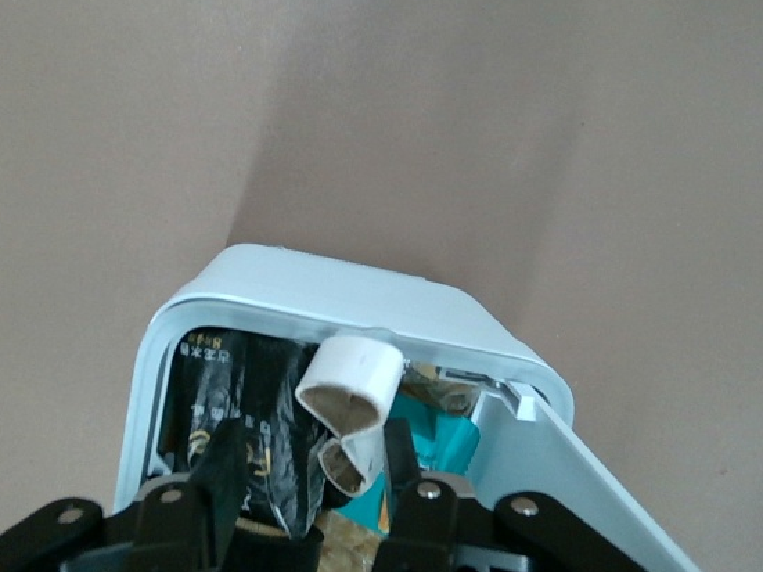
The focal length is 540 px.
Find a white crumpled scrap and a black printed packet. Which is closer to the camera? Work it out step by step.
White crumpled scrap: pixel (352, 388), depth ≈ 15.0 cm
Black printed packet: pixel (241, 406), depth ≈ 17.1 cm
Depths: 15.0 < 17.1
Closer to the camera: white crumpled scrap
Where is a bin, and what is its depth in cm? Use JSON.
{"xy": [319, 281], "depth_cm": 22.0}
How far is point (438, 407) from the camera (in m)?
0.20
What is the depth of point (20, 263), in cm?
28.0
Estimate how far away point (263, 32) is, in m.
0.26
